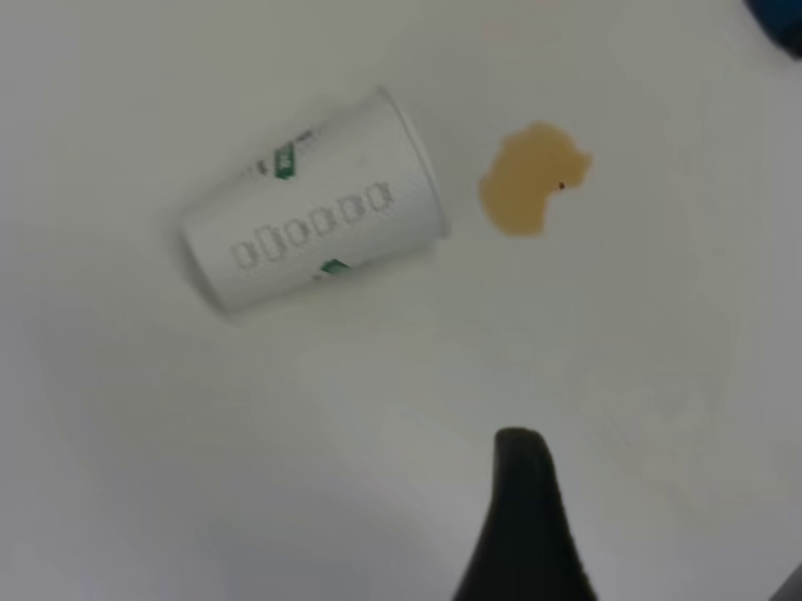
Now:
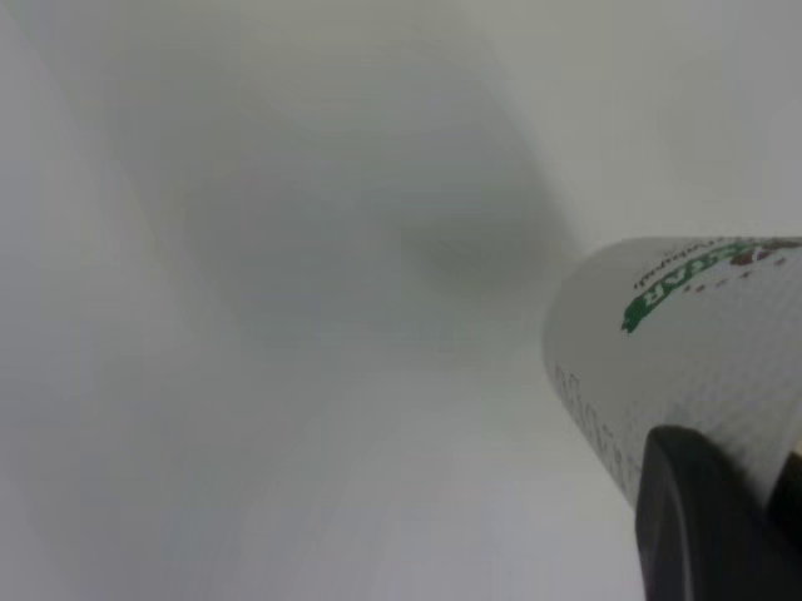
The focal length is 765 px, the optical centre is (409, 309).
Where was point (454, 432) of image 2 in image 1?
[184, 416]
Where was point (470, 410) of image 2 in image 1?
[194, 397]
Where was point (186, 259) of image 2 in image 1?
out of view
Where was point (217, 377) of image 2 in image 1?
out of view
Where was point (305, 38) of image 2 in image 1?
[35, 173]
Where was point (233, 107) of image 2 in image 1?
out of view
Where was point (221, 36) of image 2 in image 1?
out of view
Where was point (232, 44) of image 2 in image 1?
out of view
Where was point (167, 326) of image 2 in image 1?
out of view
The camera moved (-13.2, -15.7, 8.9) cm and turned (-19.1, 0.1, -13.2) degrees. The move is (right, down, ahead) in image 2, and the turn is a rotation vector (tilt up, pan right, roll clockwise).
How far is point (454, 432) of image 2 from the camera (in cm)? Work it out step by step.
In image 1: (184, 416)
Lens distortion: small
Corrected for the turn = (184, 416) rotated by (19.1, -0.1, 13.2) degrees = (189, 104)
Parallax in y = 104 - 432 = -328 px
Pixels from centre = 104 - 309 = -205 px
Depth = (focal length · move down - pixels from centre · move ahead) / parallax = (765 · (-15.7) - (-205) · 8.9) / (-328) = (-12010.5 - (-1824.5)) / (-328) = -10186 / (-328) = 31.1 cm
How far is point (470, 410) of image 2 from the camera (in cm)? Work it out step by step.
In image 1: (194, 397)
Lens distortion: small
Corrected for the turn = (194, 397) rotated by (19.1, -0.1, 13.2) degrees = (202, 87)
Parallax in y = 87 - 410 = -323 px
Pixels from centre = 87 - 309 = -222 px
Depth = (focal length · move down - pixels from centre · move ahead) / parallax = (765 · (-15.7) - (-222) · 8.9) / (-323) = (-12010.5 - (-1975.8)) / (-323) = -10034.7 / (-323) = 31.1 cm
